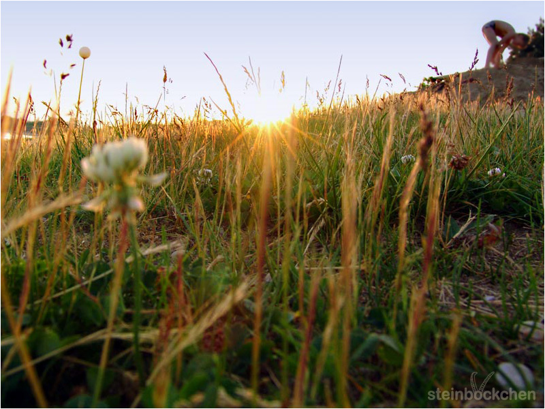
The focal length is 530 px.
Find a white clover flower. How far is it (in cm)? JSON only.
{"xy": [119, 174], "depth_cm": 15.6}
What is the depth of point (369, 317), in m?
0.22
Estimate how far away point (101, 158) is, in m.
0.16
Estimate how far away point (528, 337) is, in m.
0.21
